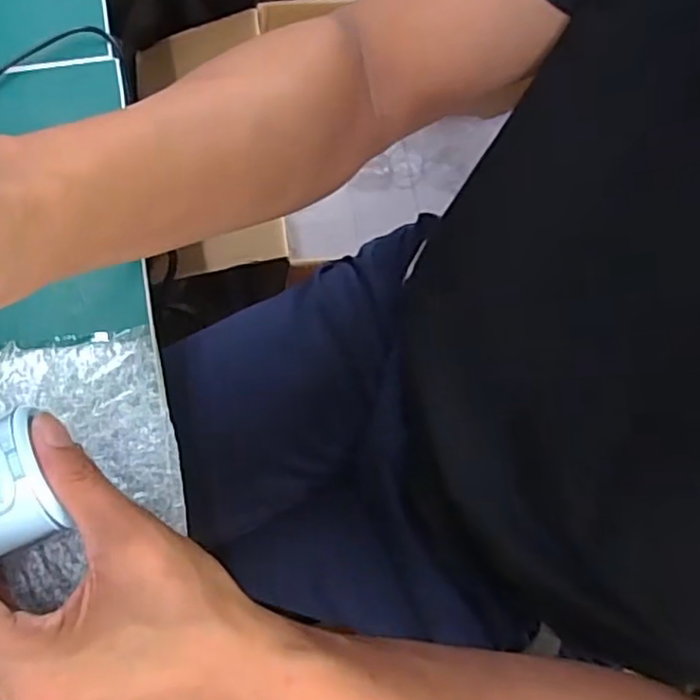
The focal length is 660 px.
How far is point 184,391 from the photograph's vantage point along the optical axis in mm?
444

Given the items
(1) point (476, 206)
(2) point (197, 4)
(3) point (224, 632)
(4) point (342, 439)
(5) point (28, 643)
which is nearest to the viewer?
(5) point (28, 643)

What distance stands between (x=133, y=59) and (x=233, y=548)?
0.712 metres

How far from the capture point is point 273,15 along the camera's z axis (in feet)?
2.772

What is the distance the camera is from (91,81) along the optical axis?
368 millimetres

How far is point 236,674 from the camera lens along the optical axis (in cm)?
26.8

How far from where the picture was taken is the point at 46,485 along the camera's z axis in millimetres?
256

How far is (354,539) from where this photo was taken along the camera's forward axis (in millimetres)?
482

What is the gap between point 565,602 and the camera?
41.9cm

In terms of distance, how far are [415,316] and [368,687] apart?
0.721 feet

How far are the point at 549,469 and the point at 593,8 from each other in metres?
0.214

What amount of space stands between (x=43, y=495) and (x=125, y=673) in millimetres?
73

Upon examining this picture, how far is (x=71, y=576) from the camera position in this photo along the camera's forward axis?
30.2 centimetres

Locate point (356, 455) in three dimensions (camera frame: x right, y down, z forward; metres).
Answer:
(-0.003, 0.069, 0.473)

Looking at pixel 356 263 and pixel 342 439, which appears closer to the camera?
pixel 342 439

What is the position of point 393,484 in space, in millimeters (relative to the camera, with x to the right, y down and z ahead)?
(22, 89, 481)

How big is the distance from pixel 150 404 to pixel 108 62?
211 mm

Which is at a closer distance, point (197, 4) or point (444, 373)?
point (444, 373)

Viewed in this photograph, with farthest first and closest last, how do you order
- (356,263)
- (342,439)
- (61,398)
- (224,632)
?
1. (356,263)
2. (342,439)
3. (61,398)
4. (224,632)

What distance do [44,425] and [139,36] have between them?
749 millimetres

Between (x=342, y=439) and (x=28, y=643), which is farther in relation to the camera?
(x=342, y=439)

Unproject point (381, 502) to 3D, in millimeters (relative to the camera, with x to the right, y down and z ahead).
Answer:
(14, 102, 482)

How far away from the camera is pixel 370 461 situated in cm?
47.5
